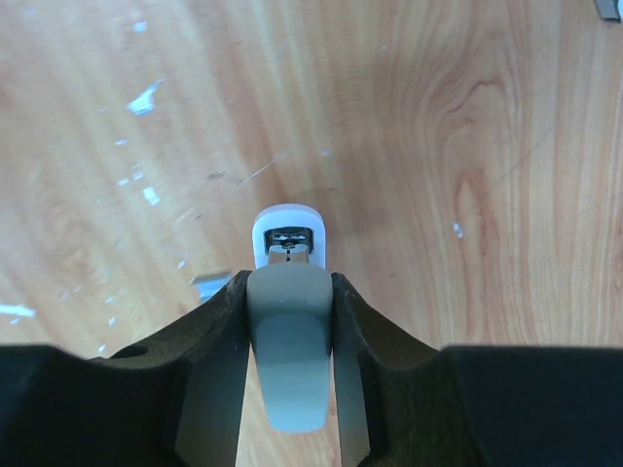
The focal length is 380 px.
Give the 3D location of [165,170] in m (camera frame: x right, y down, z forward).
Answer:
(-0.065, -0.027, 0.171)

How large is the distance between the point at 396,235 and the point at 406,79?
0.246ft

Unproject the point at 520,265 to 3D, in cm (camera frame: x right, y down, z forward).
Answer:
(11.7, 1.9, 20.7)

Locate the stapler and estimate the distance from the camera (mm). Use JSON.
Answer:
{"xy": [289, 341], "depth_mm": 124}

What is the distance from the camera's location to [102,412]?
1.77 inches

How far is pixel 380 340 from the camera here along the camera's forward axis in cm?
8.1

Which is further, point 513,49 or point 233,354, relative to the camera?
point 513,49

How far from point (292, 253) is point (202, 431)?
7.9 cm

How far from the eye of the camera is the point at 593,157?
181 mm

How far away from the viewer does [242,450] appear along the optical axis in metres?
0.262

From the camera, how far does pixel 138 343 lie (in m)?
0.079

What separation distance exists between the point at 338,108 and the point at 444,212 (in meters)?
0.075

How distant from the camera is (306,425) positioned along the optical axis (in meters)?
0.174

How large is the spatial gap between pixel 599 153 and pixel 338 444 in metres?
0.238

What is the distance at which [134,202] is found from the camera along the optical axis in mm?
177

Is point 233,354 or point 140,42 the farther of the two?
point 140,42

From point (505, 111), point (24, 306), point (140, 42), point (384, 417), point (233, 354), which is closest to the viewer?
point (384, 417)

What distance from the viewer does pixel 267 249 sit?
0.505ft
